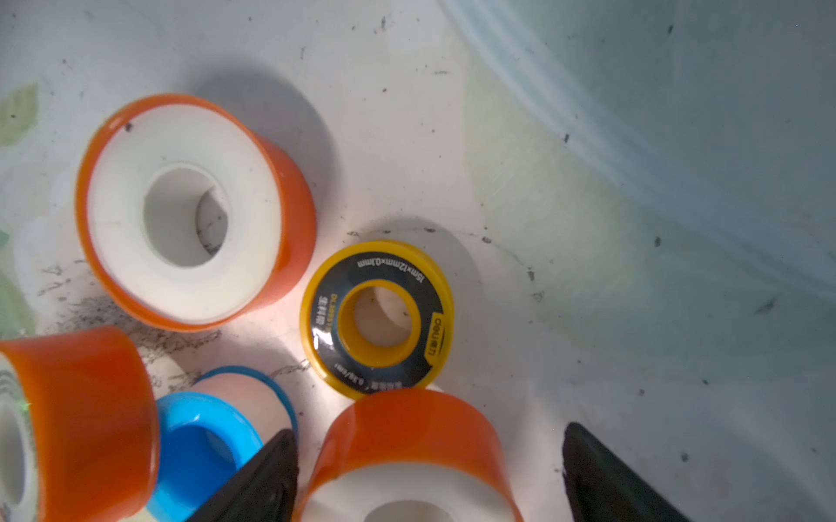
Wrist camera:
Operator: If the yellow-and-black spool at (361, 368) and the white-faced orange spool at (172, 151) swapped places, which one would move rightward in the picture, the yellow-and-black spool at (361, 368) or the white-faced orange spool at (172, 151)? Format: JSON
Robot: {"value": "the white-faced orange spool"}
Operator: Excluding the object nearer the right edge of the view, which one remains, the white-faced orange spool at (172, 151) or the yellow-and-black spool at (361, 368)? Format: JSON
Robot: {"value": "the white-faced orange spool"}
